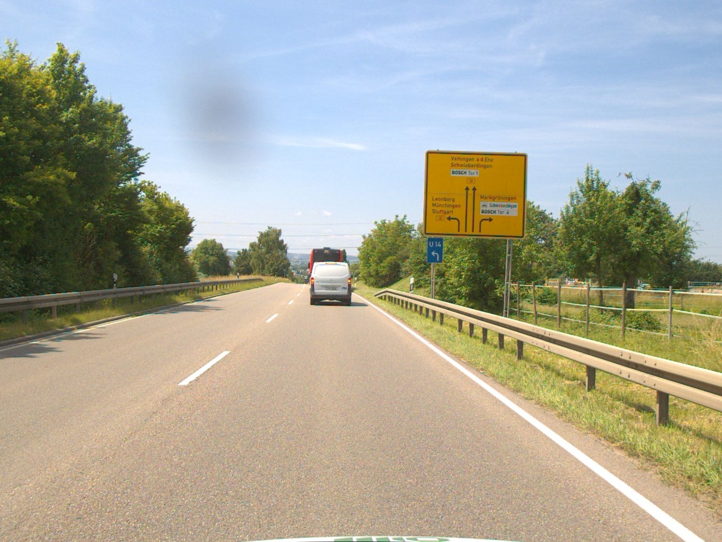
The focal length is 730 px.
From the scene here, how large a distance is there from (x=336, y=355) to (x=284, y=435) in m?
6.29

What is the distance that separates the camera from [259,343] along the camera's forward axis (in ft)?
49.5

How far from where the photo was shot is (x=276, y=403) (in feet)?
27.6

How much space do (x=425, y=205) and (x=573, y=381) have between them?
696 inches

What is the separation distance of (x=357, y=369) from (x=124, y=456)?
5.76m

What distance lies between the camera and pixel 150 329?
18664 millimetres

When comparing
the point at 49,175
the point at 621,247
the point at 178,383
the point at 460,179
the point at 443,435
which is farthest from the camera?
the point at 621,247

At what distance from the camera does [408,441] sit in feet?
21.8

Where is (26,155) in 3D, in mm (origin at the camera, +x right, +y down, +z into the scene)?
(-10630, -3496, 23052)

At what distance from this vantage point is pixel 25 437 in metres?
6.75

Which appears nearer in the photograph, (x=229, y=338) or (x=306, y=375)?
(x=306, y=375)

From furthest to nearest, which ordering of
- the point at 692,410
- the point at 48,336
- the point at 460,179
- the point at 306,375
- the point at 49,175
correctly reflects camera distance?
the point at 460,179, the point at 49,175, the point at 48,336, the point at 306,375, the point at 692,410

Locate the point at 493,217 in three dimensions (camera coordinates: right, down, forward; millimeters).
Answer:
(4887, -1882, 26853)

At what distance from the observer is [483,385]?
32.6 ft

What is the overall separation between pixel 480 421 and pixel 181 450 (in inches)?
121

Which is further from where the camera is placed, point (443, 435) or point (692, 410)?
point (692, 410)

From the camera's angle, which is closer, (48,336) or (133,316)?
(48,336)

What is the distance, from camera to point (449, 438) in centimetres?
685

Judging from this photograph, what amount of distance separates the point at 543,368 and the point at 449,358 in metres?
2.17

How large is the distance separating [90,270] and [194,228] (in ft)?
56.0

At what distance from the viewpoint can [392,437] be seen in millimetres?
6678

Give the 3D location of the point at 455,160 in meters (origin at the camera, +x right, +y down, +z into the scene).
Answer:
(3.47, -3.88, 26.85)

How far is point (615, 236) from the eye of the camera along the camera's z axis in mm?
30036
